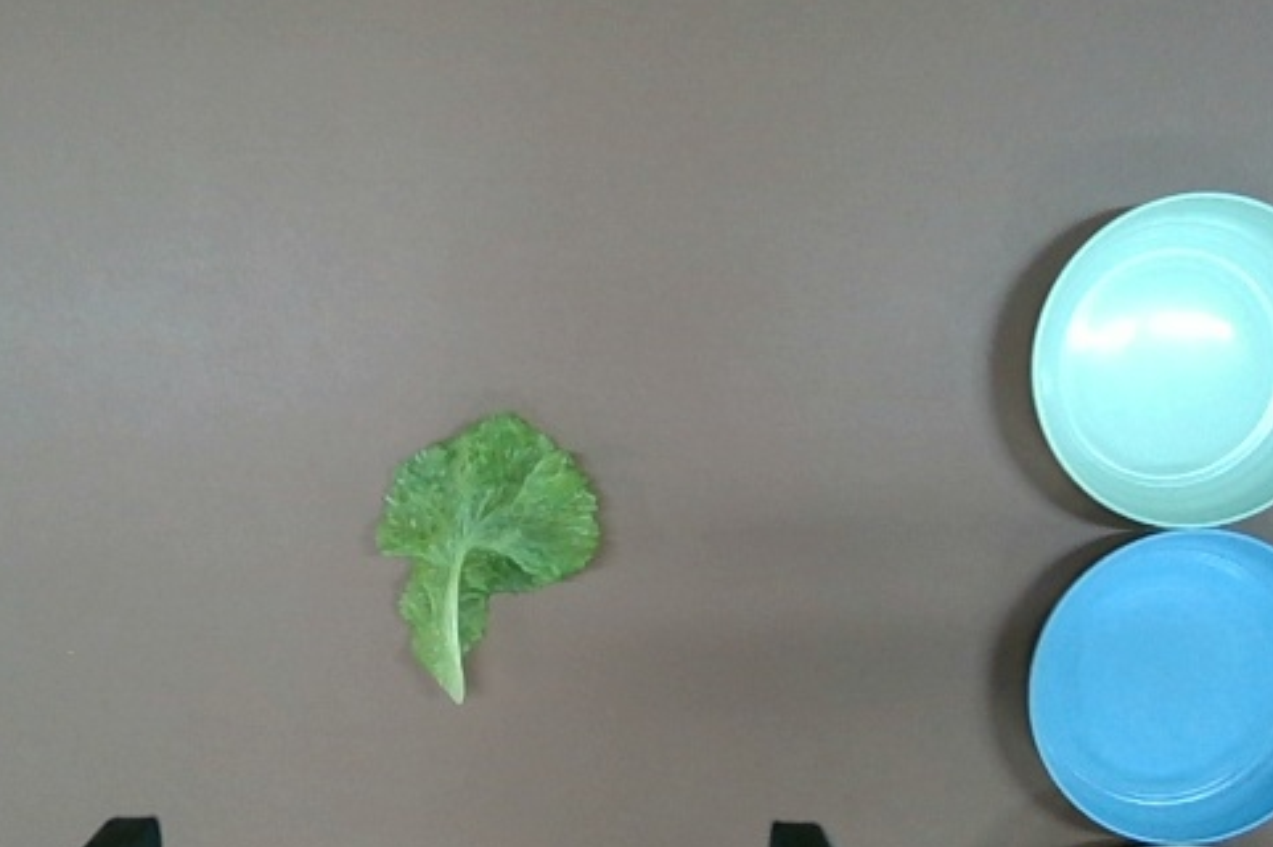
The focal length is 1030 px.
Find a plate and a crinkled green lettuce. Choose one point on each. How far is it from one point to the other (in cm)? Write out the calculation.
Plate: at (1200, 334), depth ≈ 61.7 cm
Crinkled green lettuce: at (496, 506), depth ≈ 61.5 cm
Gap in the image plane ≈ 43.9 cm
Depth gap = 61.7 - 61.5 = 0.2 cm
Total distance = sqrt(gap in the image plane^2 + depth gap^2) = sqrt(43.9^2 + 0.2^2) = 43.9 cm
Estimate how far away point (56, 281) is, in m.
0.62
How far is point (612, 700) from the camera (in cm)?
64.4
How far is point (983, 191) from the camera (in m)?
0.62
